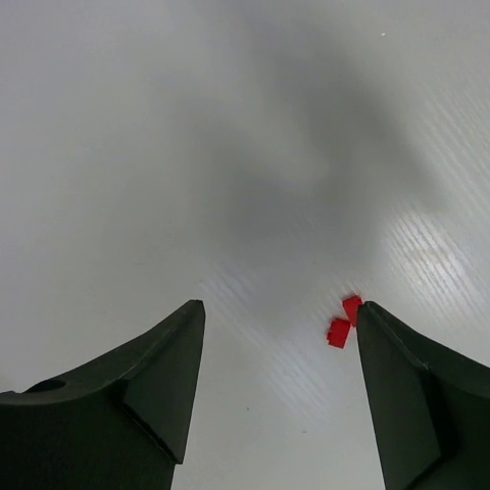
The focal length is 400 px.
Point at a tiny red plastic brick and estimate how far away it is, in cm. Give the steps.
Position in the image: (339, 327)
Endpoints: (334, 346), (343, 319)
Apparent span = √((343 − 334)² + (346 − 319)²) = 28 px
Real span ≈ 1.8 cm
Distance from the camera = focal length × real span ÷ apparent span = 400 × 1.8 ÷ 28 = 25.7 cm
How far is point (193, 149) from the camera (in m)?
0.235
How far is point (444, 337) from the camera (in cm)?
24.0
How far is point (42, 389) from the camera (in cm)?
7.3
